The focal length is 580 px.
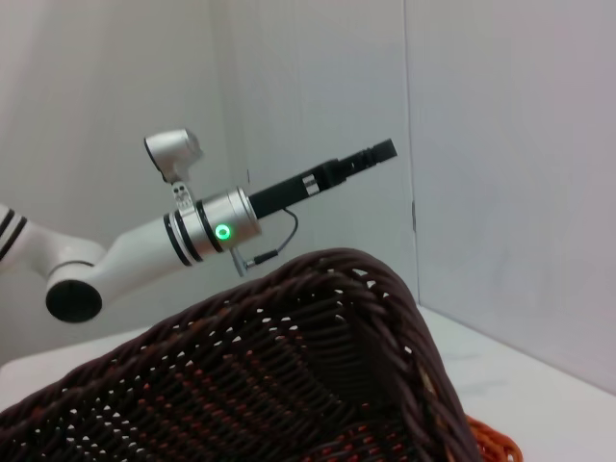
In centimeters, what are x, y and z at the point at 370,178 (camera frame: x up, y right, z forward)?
(9.1, 9.4, 98.7)

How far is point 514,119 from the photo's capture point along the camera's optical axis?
67.6cm

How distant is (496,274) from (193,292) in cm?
92.4

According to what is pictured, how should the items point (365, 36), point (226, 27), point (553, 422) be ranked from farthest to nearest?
point (226, 27) → point (365, 36) → point (553, 422)

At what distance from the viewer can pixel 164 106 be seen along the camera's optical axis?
1.421 metres

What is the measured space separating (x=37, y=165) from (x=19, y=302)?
32.1cm

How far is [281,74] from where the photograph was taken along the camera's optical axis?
3.846 ft

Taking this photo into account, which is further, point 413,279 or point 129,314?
point 129,314

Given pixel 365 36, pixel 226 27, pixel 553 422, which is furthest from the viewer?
pixel 226 27

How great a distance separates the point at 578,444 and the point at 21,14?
1315 mm

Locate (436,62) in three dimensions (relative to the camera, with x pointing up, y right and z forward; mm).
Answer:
(222, 159, 763)

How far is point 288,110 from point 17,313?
791 mm

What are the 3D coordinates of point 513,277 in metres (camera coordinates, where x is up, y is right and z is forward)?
(-0.057, 0.250, 0.737)

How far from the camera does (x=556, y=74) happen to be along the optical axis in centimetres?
61.0

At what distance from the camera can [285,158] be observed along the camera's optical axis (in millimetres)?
1252

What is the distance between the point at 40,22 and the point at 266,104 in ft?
1.715

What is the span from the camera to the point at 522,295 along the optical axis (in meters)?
0.731

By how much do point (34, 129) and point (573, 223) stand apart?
1.153 m

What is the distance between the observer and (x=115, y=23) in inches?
52.87

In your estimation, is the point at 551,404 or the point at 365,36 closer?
the point at 551,404

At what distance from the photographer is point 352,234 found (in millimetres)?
1087

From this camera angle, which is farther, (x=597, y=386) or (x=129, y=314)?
(x=129, y=314)

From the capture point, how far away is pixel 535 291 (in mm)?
710
